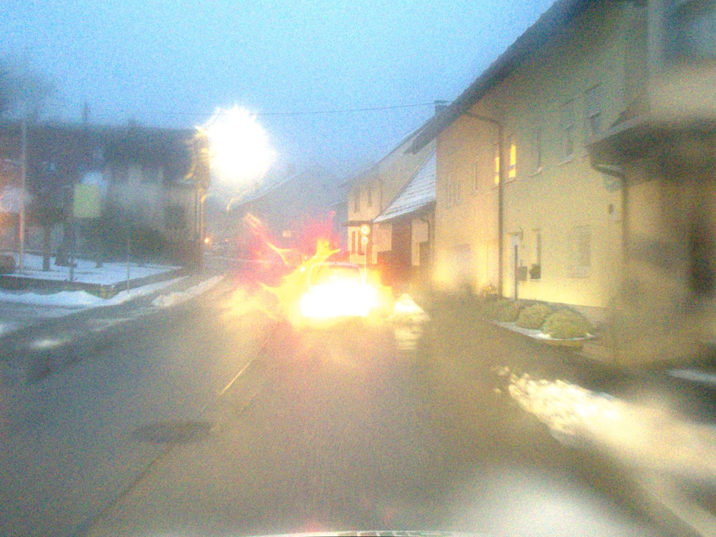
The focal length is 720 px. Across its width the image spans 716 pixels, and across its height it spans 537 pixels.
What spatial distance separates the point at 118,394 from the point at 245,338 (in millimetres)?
5760

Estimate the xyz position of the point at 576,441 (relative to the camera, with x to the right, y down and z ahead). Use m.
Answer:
(1.91, 1.44, 6.32)

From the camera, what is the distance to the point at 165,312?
20.4 metres

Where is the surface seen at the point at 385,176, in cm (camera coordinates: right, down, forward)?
(155, -489, 4047)

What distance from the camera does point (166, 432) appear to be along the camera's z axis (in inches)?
258

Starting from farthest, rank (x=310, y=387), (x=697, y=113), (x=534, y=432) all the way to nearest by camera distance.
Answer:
(x=697, y=113) → (x=310, y=387) → (x=534, y=432)

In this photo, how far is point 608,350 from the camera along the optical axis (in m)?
11.6

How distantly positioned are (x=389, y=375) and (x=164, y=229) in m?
41.5

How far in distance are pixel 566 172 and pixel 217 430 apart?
40.4 ft

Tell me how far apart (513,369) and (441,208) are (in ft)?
64.5

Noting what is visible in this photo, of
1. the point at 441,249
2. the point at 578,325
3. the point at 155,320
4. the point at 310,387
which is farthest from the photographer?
the point at 441,249

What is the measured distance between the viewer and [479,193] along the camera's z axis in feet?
78.6

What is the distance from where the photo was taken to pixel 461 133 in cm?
2628

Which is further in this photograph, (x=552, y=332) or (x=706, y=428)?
(x=552, y=332)

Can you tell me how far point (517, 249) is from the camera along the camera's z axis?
67.2ft

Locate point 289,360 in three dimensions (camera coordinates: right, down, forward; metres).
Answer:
(-1.03, 1.32, 10.84)

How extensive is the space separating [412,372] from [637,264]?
5.84 metres

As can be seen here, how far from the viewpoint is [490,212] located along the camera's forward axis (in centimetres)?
2272

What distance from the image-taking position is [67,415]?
708 cm

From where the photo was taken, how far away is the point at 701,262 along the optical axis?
11697 millimetres

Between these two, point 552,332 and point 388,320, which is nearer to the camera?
point 552,332

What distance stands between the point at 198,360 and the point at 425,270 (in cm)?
2282

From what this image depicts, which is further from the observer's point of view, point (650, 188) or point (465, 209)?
point (465, 209)
